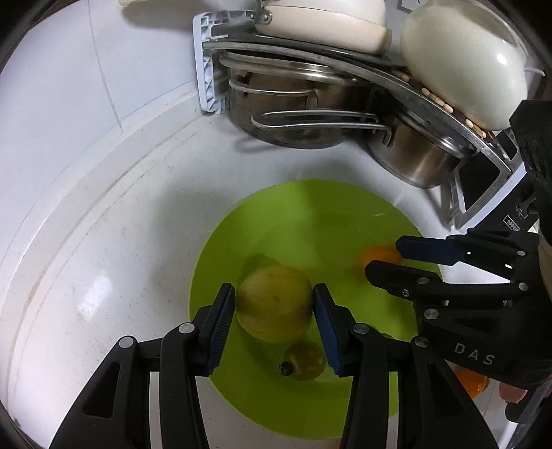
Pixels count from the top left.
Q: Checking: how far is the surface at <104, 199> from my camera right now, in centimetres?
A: 19.7cm
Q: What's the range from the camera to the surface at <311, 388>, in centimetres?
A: 12.0cm
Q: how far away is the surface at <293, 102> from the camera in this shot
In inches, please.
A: 7.2in
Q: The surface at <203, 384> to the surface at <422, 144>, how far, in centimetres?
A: 31.9cm
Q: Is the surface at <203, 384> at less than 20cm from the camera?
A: Yes
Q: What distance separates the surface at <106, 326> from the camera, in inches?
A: 5.2in
